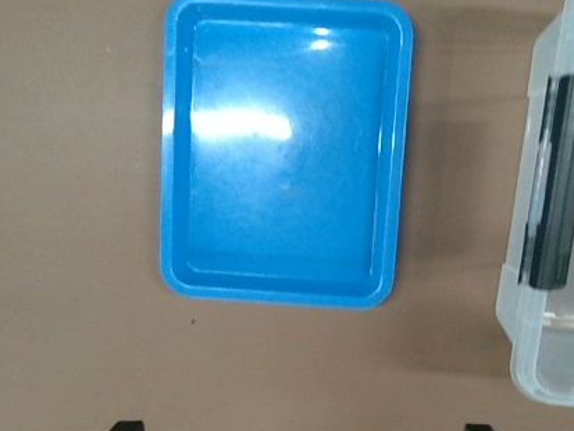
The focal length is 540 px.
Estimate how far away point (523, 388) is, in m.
0.482
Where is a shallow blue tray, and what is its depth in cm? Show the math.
Position in the image: (285, 86)
Edge pixels: (163, 140), (402, 156)
Size in pixels = sqrt((402 - 163)^2 + (156 - 140)^2) = 240 px
Real size ≈ 26.2 cm
Depth = focal length * real size / size in pixels = 540 * 26.2 / 240 = 59.0 cm
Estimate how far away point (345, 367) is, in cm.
65.3
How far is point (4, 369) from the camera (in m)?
0.661
